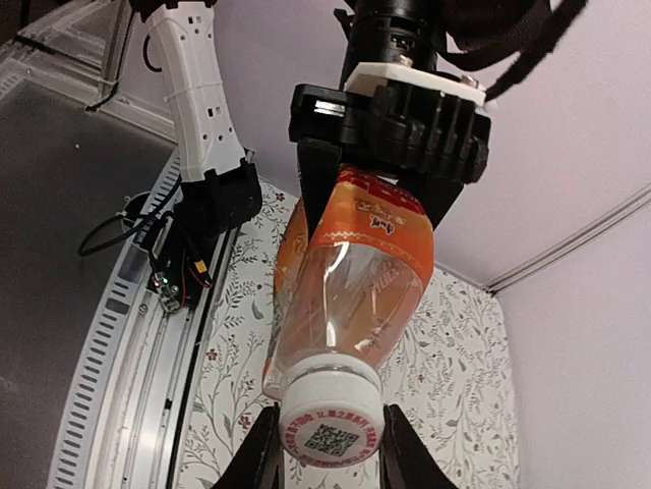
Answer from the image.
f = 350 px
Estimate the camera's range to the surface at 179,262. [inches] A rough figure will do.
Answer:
Roughly 17 in from the viewpoint.
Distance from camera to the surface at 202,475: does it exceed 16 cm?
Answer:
Yes
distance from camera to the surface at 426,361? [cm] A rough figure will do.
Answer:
Maybe 59 cm.
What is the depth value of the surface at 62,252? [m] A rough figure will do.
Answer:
About 0.34 m.
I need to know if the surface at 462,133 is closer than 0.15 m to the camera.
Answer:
Yes
